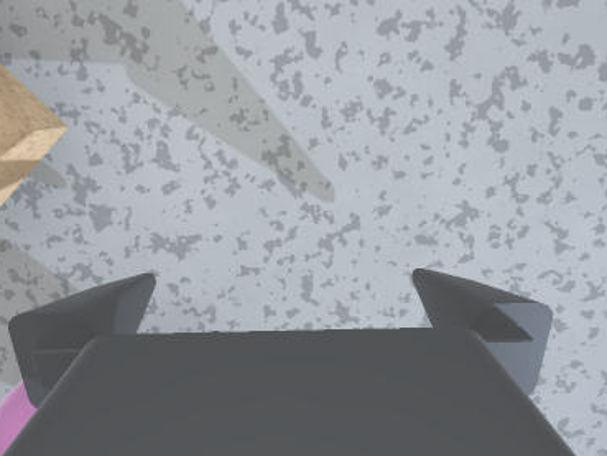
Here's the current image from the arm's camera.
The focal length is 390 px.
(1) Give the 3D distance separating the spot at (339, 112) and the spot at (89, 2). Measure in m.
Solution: Just about 0.101 m.
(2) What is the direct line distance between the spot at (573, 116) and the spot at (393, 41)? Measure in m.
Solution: About 0.076 m apart.
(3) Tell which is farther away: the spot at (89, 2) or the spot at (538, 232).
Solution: The spot at (538, 232), I'd say.
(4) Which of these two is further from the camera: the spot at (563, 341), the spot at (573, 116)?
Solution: Looks like the spot at (563, 341).
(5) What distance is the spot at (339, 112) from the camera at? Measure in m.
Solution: Maybe 0.152 m.
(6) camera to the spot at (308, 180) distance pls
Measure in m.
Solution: Roughly 0.160 m from the viewpoint.
